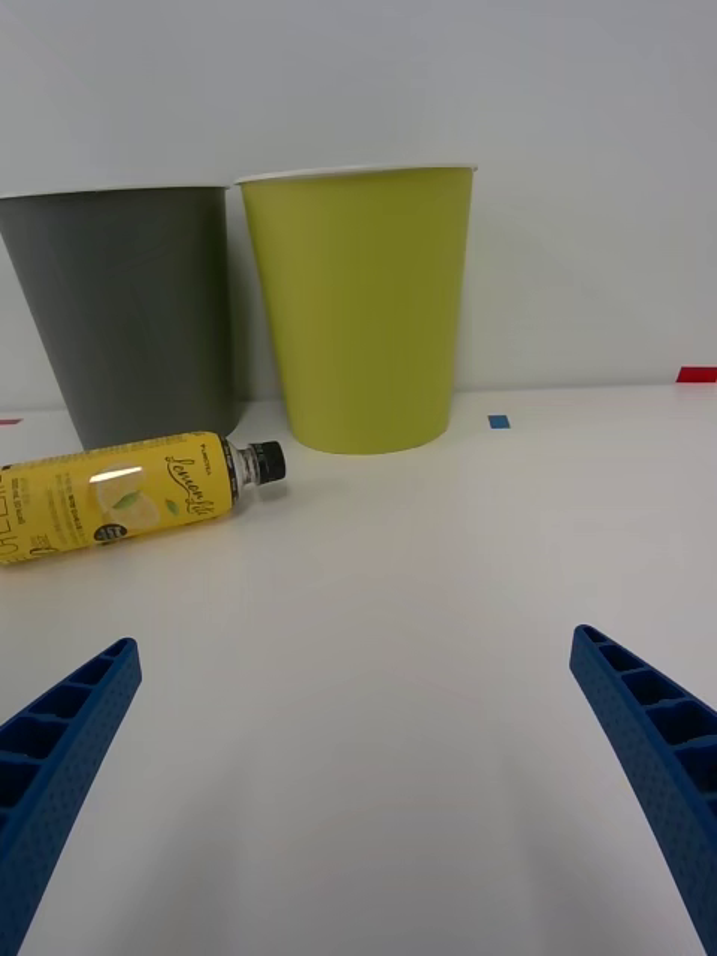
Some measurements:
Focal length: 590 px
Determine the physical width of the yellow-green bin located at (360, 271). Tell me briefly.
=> About 164 millimeters across.
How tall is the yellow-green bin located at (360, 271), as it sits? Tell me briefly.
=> Its top is 222 millimeters up.
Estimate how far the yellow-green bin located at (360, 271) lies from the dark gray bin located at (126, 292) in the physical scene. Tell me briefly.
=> 191 millimeters or so.
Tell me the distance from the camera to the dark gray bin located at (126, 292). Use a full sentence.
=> The dark gray bin located at (126, 292) sits about 470 millimeters away.
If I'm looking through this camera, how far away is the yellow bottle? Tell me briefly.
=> Its depth is about 368 millimeters.
